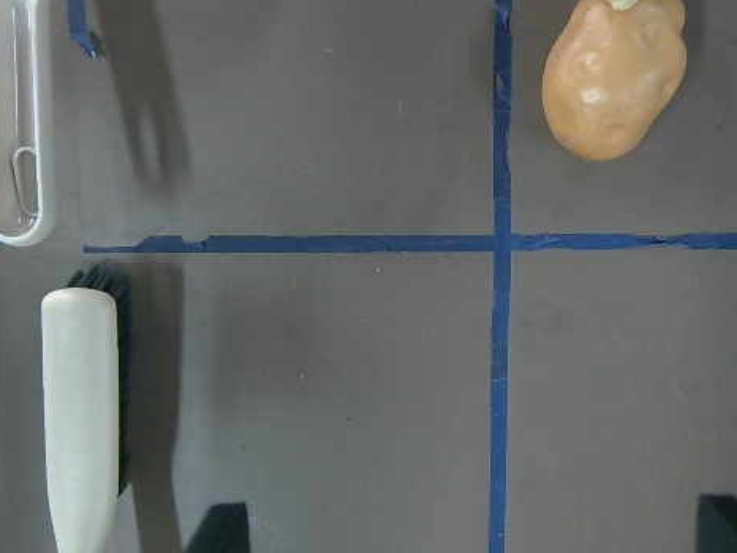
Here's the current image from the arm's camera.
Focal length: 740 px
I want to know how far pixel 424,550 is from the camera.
47 centimeters
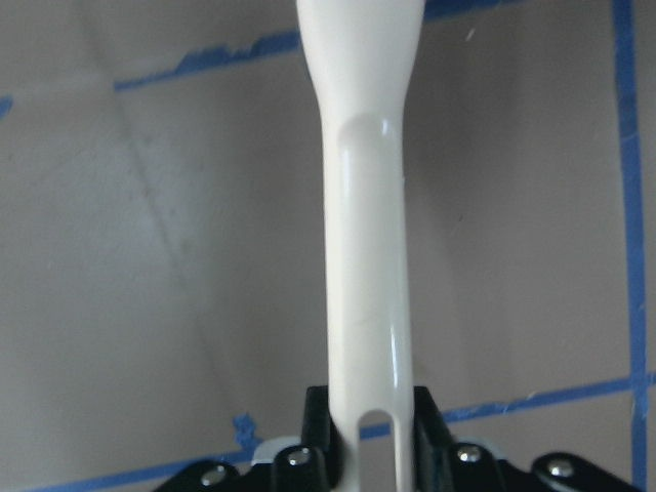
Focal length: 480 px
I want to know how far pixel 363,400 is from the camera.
13 centimeters
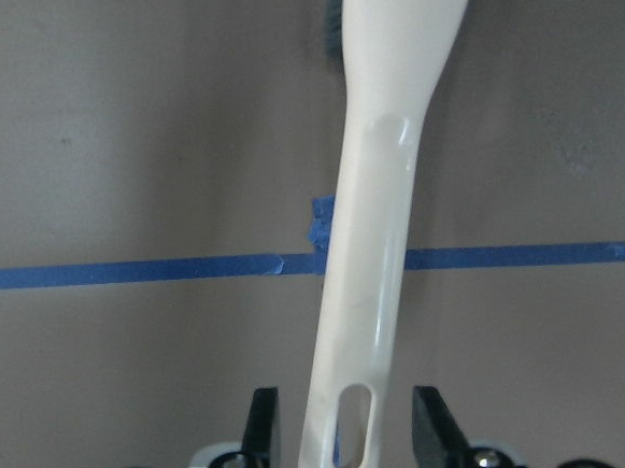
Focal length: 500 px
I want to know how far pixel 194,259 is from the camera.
22 centimeters
